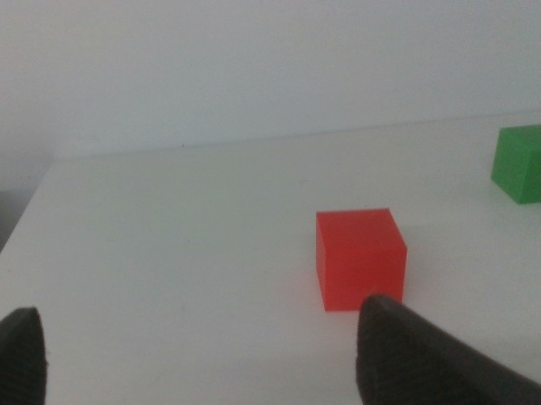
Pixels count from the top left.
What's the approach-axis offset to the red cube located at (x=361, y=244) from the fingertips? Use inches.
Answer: Measured along the approach axis, the fingertips are short of the red cube located at (x=361, y=244) by 7.9 in.
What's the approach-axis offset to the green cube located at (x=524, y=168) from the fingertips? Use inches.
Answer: Measured along the approach axis, the fingertips are short of the green cube located at (x=524, y=168) by 12.0 in.
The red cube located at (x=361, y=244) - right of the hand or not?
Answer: yes
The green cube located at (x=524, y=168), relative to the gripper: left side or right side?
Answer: The green cube located at (x=524, y=168) lies to the gripper's right.
